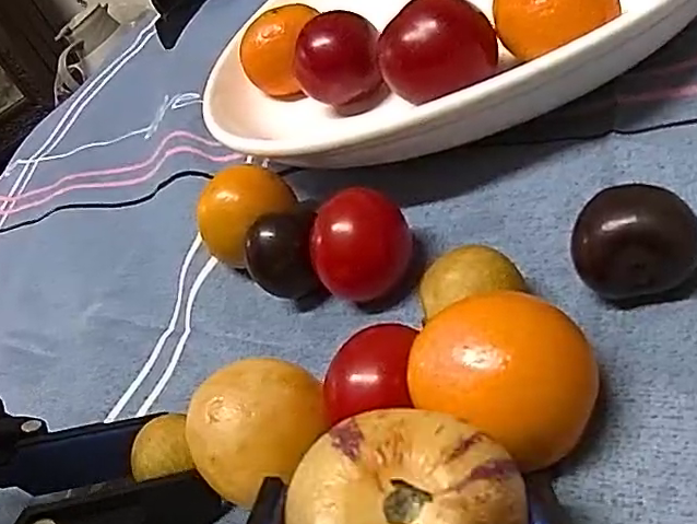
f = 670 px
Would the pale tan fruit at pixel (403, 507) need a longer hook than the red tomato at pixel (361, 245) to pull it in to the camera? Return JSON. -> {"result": "no"}
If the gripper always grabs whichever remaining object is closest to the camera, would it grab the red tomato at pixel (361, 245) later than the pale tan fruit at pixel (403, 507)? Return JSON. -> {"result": "yes"}
